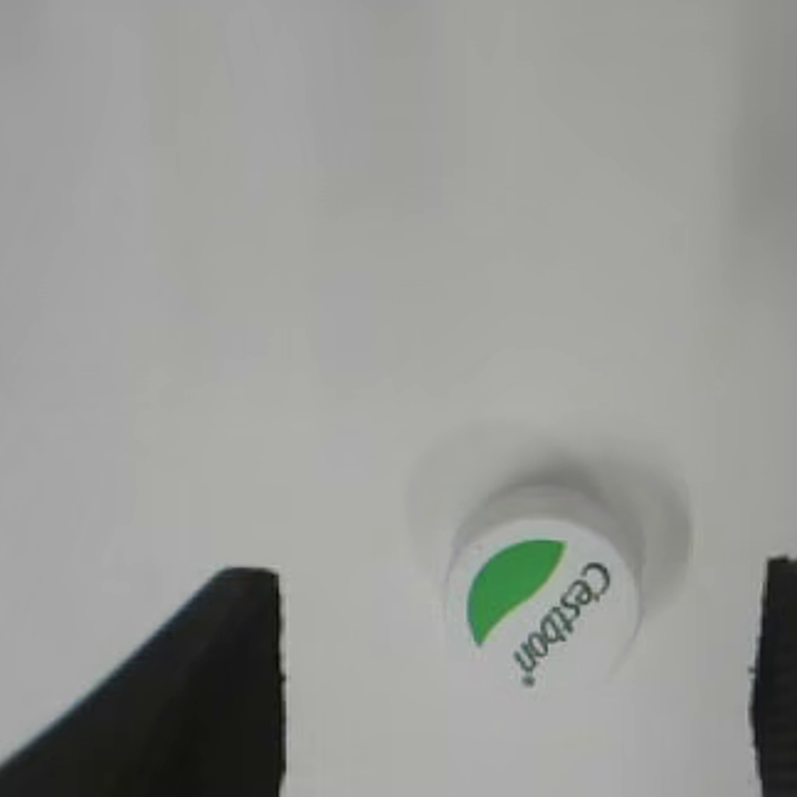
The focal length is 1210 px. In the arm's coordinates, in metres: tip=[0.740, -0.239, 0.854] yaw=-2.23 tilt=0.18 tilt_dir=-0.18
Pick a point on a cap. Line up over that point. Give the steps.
Cap: at (544, 588)
Going straight down, the gripper lands at: (559, 394)
Offset right in the picture: about -0.001 m
Offset up in the picture: about -0.026 m
Picture right, in the arm's axes = (cos(yaw), sin(yaw)) = (cos(-2.23), sin(-2.23)) = (-0.612, -0.790)
Picture up, in the arm's axes = (-sin(yaw), cos(yaw)) = (0.790, -0.612)
Move = offset right * picture right + offset up * picture up = -0.001 * (-0.612, -0.790) + (-0.026) * (0.790, -0.612) = (-0.020, 0.017) m
Goal = tip + move = (0.740, -0.239) + (-0.020, 0.017) = (0.720, -0.222) m
Length of the move = sqrt((-0.020)^2 + 0.017^2) = 0.026 m
Lined up before the move (within 0.02 m)? 0.026 >= 0.02, so no
